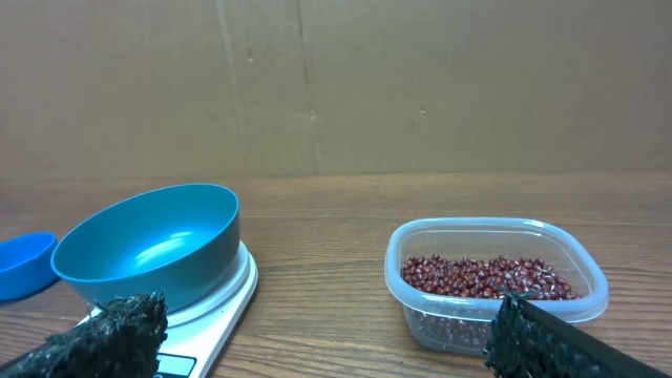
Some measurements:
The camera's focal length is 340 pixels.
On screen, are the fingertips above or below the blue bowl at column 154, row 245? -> Below.
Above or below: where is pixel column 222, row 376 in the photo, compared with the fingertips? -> Below.
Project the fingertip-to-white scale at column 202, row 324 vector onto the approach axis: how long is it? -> 15.8 cm.
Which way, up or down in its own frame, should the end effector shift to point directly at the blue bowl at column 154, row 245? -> Down.
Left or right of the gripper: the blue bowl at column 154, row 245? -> Left.
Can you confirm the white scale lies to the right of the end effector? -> Nope.
